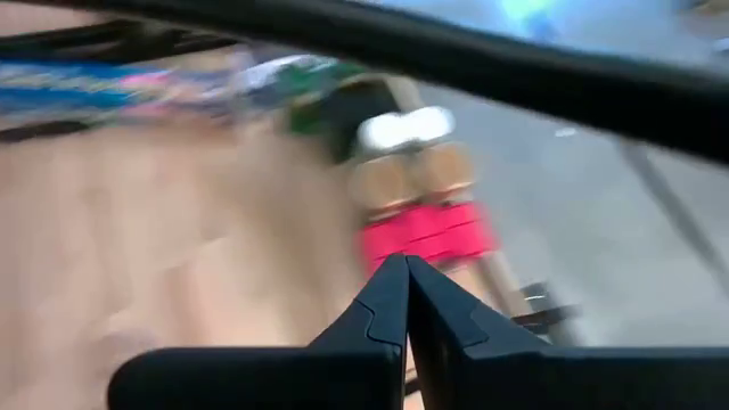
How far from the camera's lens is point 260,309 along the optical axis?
1.534 feet

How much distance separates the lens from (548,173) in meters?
1.783

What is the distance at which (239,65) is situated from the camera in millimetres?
599

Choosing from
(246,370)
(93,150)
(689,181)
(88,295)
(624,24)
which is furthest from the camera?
(624,24)

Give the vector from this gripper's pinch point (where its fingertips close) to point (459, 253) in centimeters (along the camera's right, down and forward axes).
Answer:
(8.6, 3.2, 29.4)

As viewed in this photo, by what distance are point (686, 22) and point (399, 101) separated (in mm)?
2808

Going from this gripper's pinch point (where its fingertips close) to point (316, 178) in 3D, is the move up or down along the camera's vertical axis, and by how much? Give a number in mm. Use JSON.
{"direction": "up", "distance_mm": 58}

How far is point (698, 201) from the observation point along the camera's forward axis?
1.866 m

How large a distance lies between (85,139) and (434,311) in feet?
2.046

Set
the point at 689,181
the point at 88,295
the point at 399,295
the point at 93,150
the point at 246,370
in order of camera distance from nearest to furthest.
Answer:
1. the point at 246,370
2. the point at 399,295
3. the point at 88,295
4. the point at 93,150
5. the point at 689,181

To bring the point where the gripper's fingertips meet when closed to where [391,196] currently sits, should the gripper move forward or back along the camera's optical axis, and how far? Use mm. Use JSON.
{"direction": "forward", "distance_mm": 276}

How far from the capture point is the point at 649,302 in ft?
5.210

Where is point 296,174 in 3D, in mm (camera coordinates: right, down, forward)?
(-100, -44, 500)

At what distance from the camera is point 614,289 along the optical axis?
1.583 metres

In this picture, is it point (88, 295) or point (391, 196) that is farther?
point (88, 295)

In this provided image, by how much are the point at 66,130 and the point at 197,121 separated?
0.176m

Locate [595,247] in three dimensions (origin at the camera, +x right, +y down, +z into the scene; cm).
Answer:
(101.9, 18.3, 166.6)

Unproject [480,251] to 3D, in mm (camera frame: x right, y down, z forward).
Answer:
(121, 48, 408)

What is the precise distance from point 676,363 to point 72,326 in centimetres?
55.9

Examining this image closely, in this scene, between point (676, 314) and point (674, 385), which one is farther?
point (676, 314)

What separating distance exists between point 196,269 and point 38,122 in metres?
0.316

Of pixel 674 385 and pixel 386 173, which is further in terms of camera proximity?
pixel 386 173

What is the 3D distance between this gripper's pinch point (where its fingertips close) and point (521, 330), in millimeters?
50

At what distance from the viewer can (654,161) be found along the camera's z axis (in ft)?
6.323

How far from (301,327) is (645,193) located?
202.2 cm

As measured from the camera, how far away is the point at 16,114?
19.85 inches

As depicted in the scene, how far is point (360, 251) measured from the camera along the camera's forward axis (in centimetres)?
47.1
